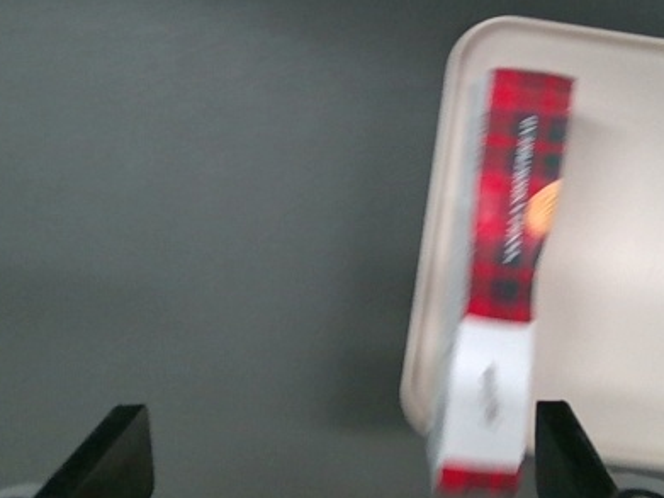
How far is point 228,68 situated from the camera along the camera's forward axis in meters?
0.407

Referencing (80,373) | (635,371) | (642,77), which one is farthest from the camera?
(80,373)

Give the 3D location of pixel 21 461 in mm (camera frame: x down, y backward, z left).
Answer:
(136, -456, 200)

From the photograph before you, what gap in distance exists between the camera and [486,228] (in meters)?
0.348

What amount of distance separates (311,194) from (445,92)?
105 mm

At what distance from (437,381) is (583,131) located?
184mm

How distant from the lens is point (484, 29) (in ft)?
1.275

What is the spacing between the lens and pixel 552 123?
0.343 meters

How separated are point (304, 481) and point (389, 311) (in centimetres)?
12.6

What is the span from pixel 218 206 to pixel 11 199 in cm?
13.0

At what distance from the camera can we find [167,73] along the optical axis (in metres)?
0.410

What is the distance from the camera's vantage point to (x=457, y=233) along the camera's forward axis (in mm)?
407

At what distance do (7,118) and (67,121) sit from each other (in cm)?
3.7

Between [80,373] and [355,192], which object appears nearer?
[355,192]

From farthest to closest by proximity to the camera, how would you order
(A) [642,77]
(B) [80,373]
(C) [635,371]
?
(B) [80,373]
(C) [635,371]
(A) [642,77]

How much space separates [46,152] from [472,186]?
26.5 centimetres

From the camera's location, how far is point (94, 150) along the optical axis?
16.54 inches

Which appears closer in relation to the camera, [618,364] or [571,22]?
[571,22]

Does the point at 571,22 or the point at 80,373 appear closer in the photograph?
the point at 571,22

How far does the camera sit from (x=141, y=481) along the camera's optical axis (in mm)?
153

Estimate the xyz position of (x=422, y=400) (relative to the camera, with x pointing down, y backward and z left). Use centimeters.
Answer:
(9.7, -43.0, -5.9)

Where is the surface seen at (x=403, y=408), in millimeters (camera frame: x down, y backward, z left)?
(103, -434, -47)

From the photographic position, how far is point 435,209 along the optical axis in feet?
1.349
